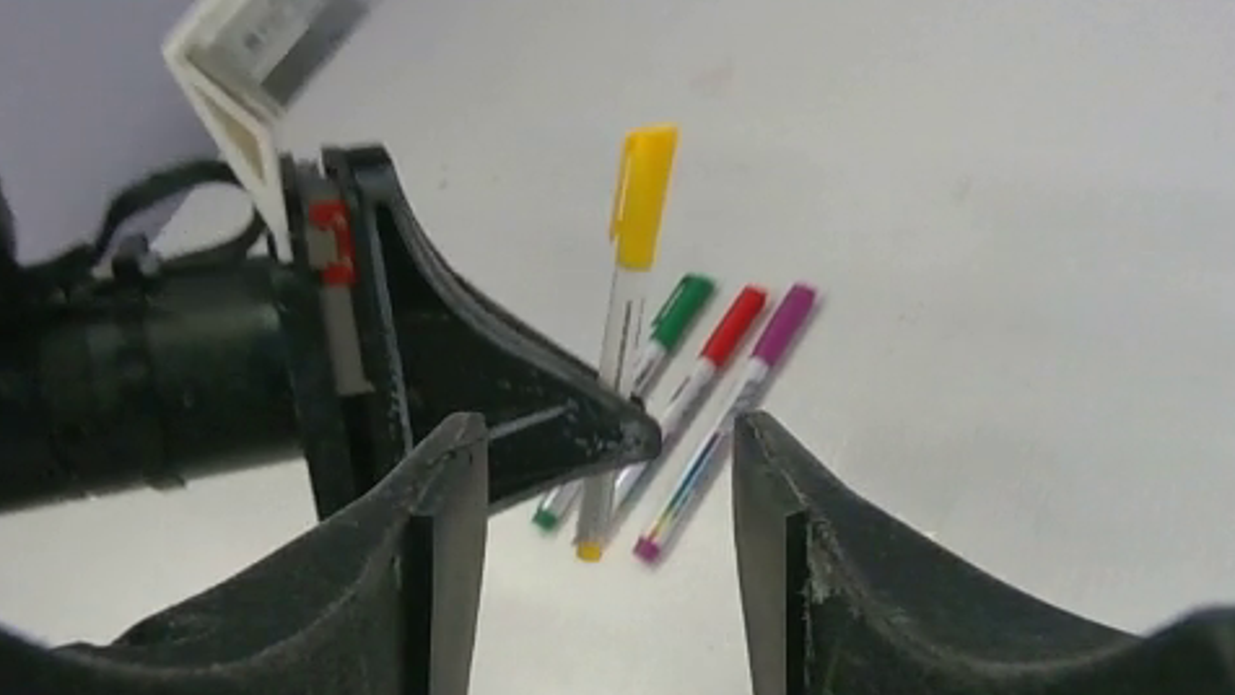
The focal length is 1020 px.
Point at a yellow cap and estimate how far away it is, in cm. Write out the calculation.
Position in the image: (647, 146)
Edges: (626, 268), (653, 128)
Apparent span = √((653 − 626)² + (268 − 128)²) = 143 px
True span ≈ 4.0 cm
Distance from the camera = focal length × true span ÷ apparent span = 1020 × 4.0 ÷ 143 = 28.5 cm
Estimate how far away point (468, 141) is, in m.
0.634
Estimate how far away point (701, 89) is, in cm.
57.6
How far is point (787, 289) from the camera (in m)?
0.476
